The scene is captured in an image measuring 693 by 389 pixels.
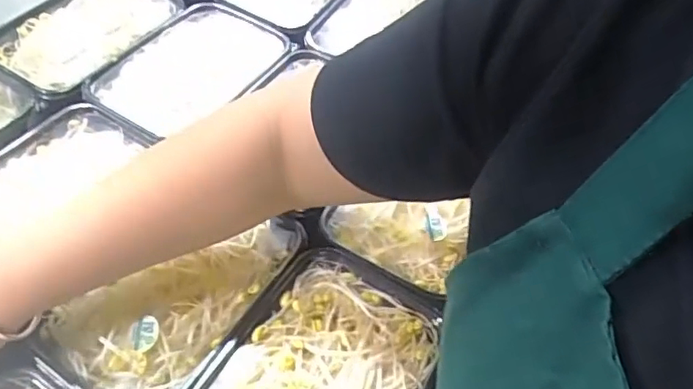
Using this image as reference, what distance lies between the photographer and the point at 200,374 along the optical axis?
1.166ft

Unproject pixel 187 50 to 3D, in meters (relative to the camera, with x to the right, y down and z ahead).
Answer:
(-0.159, -0.144, 0.548)

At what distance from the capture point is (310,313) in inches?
15.47

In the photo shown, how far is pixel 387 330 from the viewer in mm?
387

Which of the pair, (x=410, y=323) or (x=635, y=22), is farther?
(x=410, y=323)

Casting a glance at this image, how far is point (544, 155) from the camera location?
0.21 m

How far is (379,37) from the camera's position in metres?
0.31

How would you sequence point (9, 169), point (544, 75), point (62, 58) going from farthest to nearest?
point (62, 58) > point (9, 169) > point (544, 75)

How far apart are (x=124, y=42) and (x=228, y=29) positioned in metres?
0.10

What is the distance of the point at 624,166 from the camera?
0.19m

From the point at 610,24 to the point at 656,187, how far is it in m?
0.06

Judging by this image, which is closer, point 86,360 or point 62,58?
point 86,360

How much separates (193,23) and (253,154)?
0.939 ft

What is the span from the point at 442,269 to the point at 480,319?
0.19m

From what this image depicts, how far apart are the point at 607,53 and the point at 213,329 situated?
0.30 m

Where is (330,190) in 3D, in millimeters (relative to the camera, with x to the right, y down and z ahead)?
(-11, -3, 369)

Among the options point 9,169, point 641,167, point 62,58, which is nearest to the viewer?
point 641,167

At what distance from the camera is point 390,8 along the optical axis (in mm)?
613

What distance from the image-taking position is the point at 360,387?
365 millimetres

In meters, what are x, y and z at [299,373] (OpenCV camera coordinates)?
(-0.030, 0.114, 0.363)

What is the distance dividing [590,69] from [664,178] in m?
0.04

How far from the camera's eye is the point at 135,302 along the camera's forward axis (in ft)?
1.27

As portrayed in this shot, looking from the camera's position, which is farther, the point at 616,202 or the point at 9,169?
the point at 9,169
